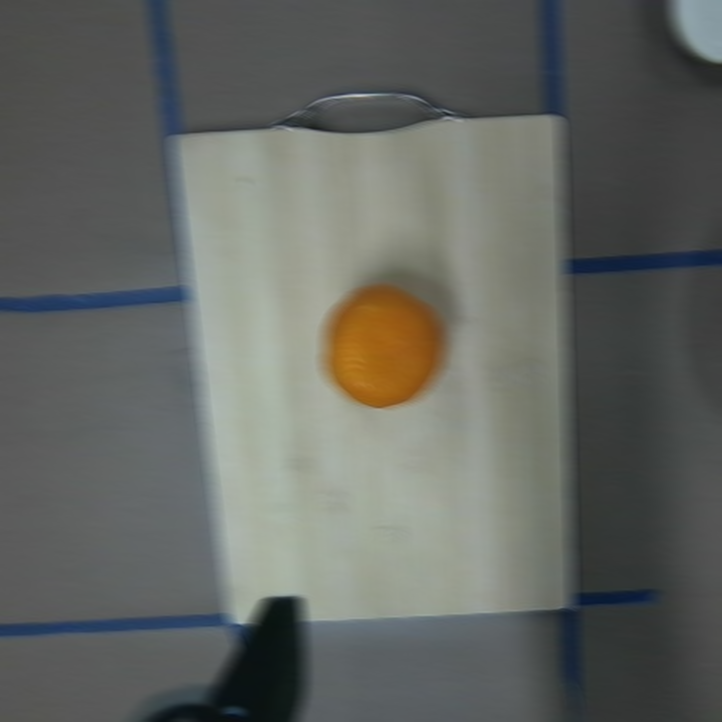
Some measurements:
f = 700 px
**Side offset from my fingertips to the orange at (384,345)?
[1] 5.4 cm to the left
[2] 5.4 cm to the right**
[1] 5.4 cm to the left

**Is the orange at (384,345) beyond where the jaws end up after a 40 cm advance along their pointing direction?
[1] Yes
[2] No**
[2] No

